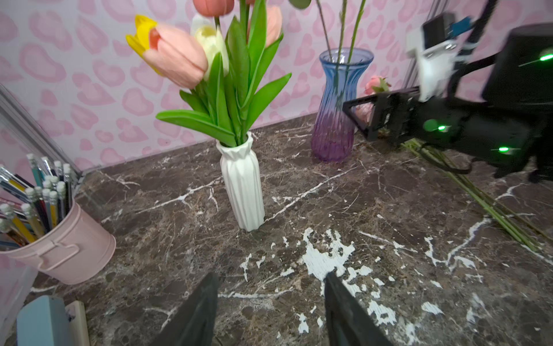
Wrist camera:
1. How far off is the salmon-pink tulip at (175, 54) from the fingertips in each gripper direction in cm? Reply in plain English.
Move 6.6 cm to the left, 9.6 cm up and 9.3 cm forward.
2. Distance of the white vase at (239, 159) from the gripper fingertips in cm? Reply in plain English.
19.1 cm.
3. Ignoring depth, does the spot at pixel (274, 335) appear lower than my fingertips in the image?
Yes.
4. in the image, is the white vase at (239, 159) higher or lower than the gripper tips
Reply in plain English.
In the image, the white vase at (239, 159) appears higher than the gripper tips.
